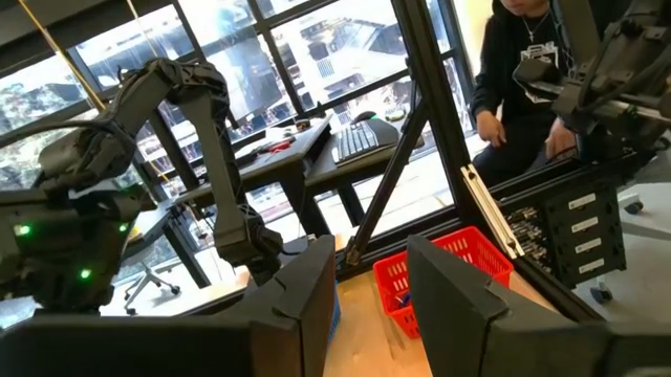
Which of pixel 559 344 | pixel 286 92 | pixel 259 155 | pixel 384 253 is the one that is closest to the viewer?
pixel 559 344

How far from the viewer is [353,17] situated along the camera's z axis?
2.99 meters

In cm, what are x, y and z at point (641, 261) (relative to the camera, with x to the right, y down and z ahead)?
(116.4, 26.7, 129.3)

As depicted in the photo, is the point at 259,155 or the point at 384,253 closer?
the point at 384,253

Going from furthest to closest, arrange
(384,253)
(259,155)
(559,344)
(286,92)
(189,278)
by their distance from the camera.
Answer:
(286,92) > (189,278) > (259,155) > (384,253) > (559,344)

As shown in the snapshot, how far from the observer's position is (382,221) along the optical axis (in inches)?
27.61

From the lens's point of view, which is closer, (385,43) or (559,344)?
(559,344)

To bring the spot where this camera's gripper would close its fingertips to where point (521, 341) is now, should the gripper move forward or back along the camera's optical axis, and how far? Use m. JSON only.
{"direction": "back", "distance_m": 0.060}

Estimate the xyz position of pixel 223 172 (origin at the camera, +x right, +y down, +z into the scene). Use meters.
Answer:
(-0.179, -0.031, 0.529)

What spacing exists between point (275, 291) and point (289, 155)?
0.94 meters

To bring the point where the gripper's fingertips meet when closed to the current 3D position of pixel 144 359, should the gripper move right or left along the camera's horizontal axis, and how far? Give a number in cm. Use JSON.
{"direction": "left", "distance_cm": 3.1}

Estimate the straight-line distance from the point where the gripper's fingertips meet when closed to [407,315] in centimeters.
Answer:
31.6

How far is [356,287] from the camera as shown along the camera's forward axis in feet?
1.81

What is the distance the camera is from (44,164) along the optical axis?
33.3 centimetres

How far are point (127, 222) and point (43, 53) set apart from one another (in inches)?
127.72

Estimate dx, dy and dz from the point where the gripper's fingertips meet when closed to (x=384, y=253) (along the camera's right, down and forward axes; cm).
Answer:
(6.7, 8.6, 46.3)

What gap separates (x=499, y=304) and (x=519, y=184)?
602 millimetres

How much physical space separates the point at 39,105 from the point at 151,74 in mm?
3291

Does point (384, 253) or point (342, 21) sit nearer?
point (384, 253)

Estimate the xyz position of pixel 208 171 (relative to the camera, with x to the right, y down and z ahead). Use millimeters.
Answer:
(-206, -33, 533)

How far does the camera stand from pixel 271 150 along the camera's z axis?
1161 mm

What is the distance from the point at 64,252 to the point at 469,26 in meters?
3.28

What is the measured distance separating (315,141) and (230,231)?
0.65 m

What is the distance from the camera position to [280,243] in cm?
59.1

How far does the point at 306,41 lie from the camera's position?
9.801 feet

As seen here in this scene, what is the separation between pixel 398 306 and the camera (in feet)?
1.52

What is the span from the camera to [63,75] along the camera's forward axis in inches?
108.55
